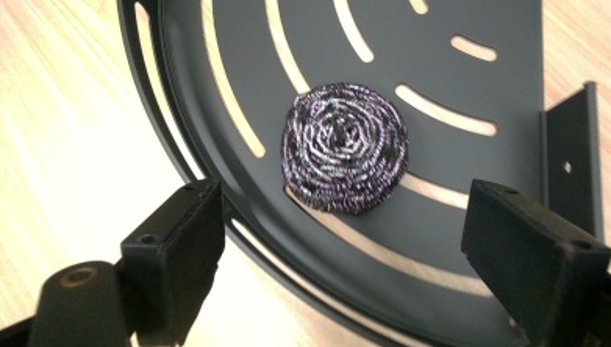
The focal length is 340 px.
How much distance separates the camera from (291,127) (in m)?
0.155

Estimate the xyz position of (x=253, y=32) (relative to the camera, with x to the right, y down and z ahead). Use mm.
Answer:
(-31, -85, 203)

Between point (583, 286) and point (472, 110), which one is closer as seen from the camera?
point (583, 286)

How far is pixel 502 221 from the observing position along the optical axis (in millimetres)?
80

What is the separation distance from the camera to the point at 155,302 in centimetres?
6.7

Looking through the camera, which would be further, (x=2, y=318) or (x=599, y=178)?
(x=2, y=318)

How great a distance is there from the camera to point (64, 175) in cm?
20.9

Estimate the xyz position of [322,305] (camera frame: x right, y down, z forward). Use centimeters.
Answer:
(0.7, 5.6, 14.5)

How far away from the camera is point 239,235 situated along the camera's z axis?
176 millimetres

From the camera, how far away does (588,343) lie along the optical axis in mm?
65

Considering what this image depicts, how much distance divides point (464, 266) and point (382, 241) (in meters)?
0.043

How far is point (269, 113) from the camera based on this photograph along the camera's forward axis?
0.195 meters

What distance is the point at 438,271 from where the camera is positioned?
0.172 metres

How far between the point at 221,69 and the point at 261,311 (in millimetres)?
140

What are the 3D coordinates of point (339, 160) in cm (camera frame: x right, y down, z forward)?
(1.5, -0.6, 14.7)

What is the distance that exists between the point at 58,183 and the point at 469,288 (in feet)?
0.797

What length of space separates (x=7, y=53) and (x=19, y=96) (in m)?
0.032

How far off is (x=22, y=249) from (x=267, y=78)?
0.592ft

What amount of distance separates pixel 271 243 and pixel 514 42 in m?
0.170

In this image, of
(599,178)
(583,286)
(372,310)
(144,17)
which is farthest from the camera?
(144,17)

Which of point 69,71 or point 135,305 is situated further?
point 69,71

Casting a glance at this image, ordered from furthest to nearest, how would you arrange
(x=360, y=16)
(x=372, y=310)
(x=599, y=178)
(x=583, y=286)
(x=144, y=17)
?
(x=144, y=17), (x=360, y=16), (x=372, y=310), (x=599, y=178), (x=583, y=286)

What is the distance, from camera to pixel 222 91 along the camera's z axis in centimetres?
20.0
